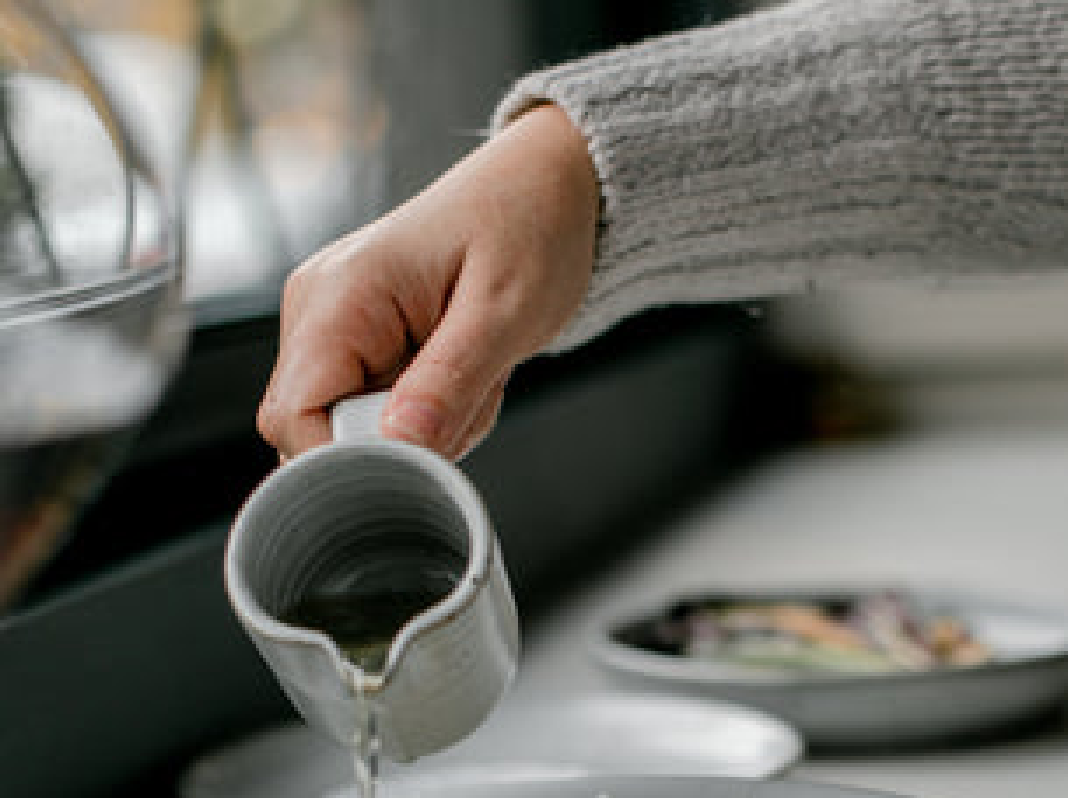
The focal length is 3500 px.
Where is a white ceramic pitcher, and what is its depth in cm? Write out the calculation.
Pixel: (372, 568)
Endpoints: (313, 449), (449, 743)
Span in the image = √((449 − 313)² + (743 − 449)²) = 324 px
Real span ≈ 7.9 cm
Depth = focal length × real span / span in the image = 3500 × 7.9 / 324 = 85.3 cm
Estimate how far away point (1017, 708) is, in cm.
112.7
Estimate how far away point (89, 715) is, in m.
1.026
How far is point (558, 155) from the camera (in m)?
0.983
